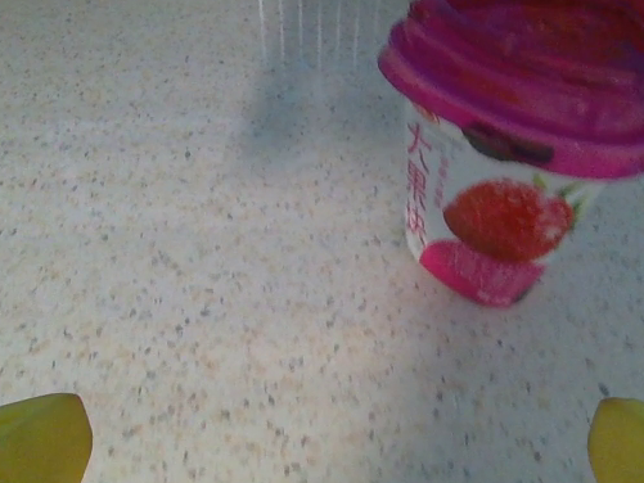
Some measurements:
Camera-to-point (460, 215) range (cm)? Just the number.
18.4
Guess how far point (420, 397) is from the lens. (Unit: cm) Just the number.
18.9
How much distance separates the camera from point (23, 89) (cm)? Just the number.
33.3
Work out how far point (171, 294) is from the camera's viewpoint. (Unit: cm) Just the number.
22.0
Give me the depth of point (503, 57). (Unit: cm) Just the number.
14.0
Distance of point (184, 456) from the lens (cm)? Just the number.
17.4
